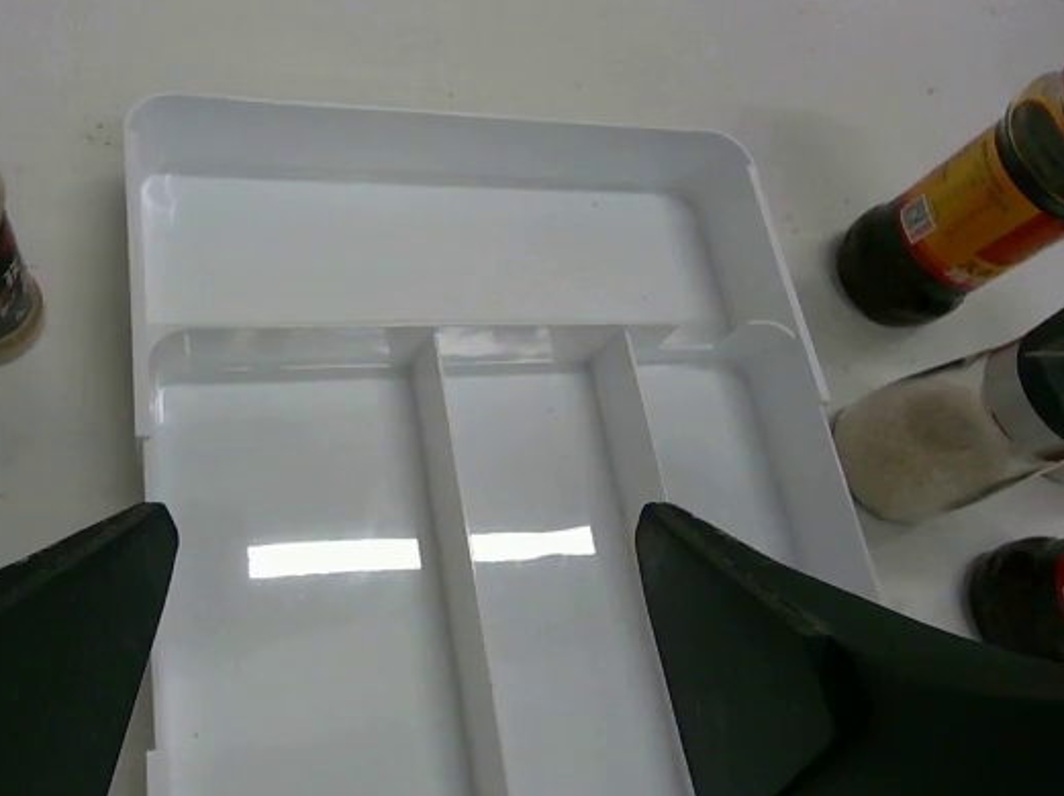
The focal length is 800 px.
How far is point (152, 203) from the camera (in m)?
0.319
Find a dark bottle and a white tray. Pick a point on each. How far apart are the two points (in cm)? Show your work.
Dark bottle: pixel (1011, 192), depth ~ 32.6 cm
White tray: pixel (436, 341), depth ~ 29.2 cm
Offset in the image plane ~ 24.8 cm
Depth offset = 32.6 - 29.2 = 3.4 cm
Total distance = sqrt(offset in the image plane**2 + depth offset**2) = sqrt(24.8**2 + 3.4**2) = 25.0 cm
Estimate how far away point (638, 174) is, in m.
0.379
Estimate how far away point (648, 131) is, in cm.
35.1
